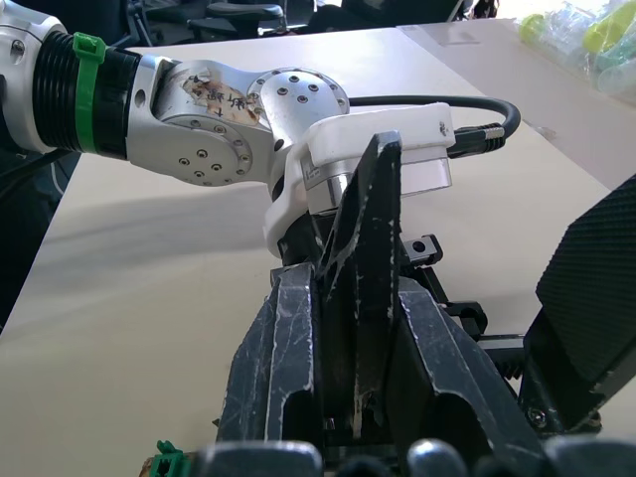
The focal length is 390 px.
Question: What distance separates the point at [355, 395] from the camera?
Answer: 76 mm.

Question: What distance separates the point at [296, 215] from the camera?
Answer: 168 mm.

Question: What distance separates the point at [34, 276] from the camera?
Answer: 231 mm.

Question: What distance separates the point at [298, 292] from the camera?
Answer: 76 mm.

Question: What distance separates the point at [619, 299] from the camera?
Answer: 80 mm.

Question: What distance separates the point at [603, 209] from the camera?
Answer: 87 mm.

